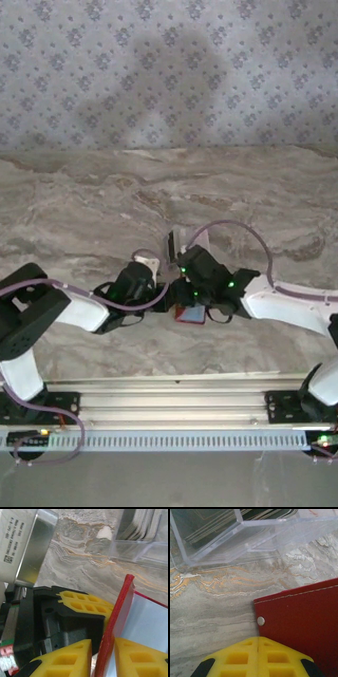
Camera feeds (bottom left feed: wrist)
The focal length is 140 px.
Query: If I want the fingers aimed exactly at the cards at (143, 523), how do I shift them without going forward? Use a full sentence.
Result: In the plane perpendicular to the gripper's axis, the tool must move to align with the cards at (143, 523) by 3.0 cm right and 7.6 cm up.
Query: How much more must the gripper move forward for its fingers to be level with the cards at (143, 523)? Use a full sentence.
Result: Along where the gripper points, the separation between its tips and the cards at (143, 523) is 4.3 cm.
